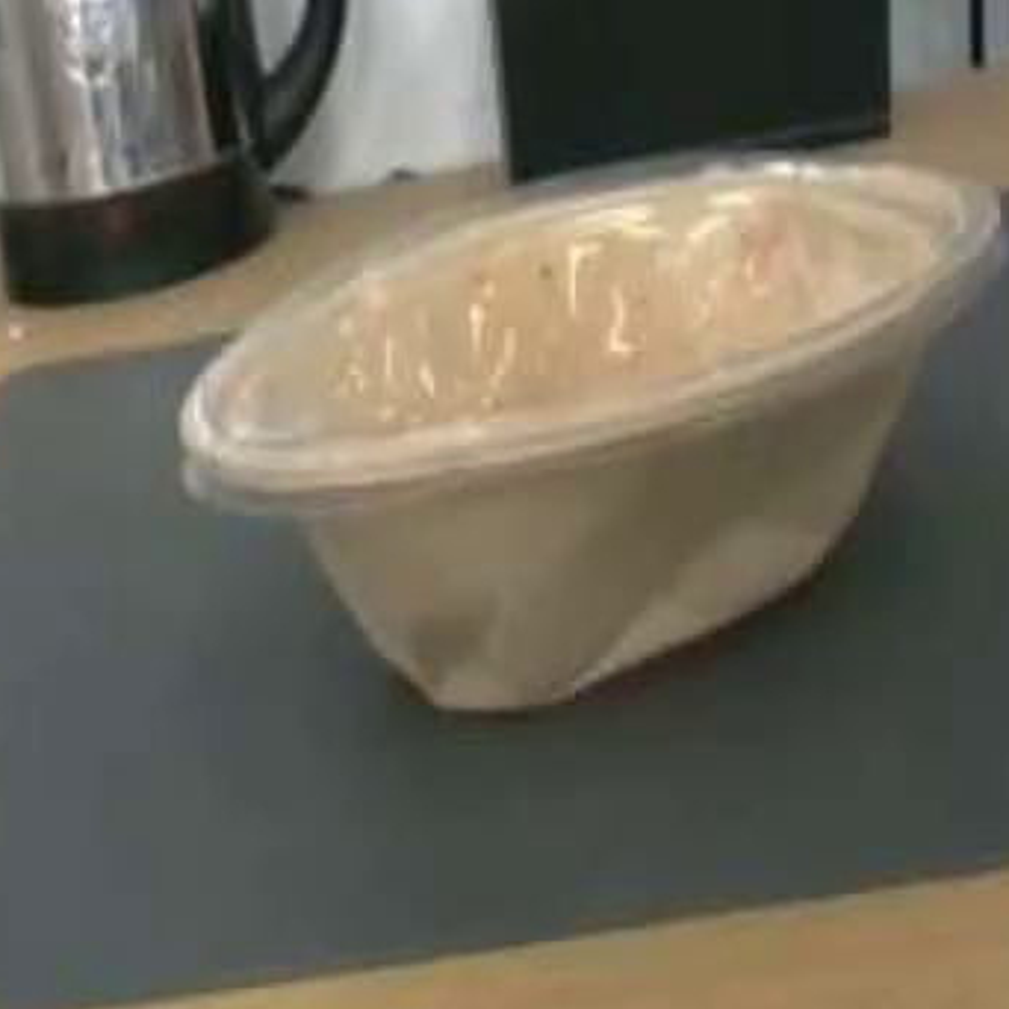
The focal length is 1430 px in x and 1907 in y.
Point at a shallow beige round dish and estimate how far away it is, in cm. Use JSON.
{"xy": [567, 429], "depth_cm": 27.9}
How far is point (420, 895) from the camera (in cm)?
29.2
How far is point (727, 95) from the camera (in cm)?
72.6
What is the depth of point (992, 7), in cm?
269.7
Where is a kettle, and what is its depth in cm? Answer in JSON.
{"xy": [134, 119], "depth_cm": 71.1}
